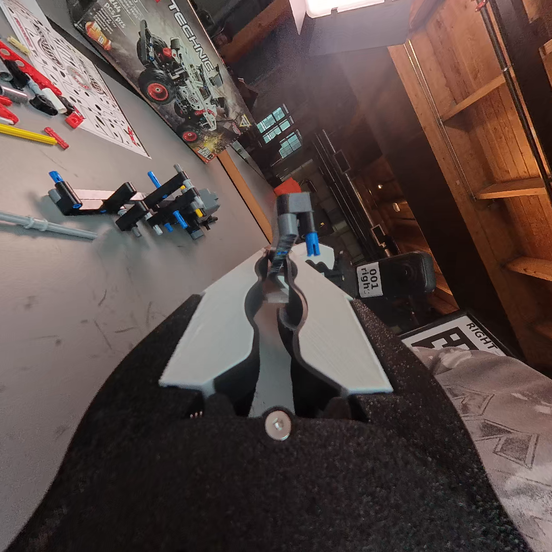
Q: Depth to point (x=149, y=295), please.
A: 0.183 meters
Q: Which lies at a shorter distance from the camera: point (x=280, y=154) or point (x=291, y=77)?
A: point (x=291, y=77)
Q: Point (x=521, y=407): more than 0.1 meters from the lens or not? Yes or no?
A: yes
Q: How long would a straight line from point (x=285, y=518) to point (x=280, y=154) be?
A: 5.561 meters
Q: I need the actual distance from point (x=521, y=407) to point (x=226, y=125), not the on-screen one.
A: 0.633 meters
Q: For my depth test, please say which of point (x=285, y=518) and point (x=382, y=119) is the farther object.
A: point (x=382, y=119)
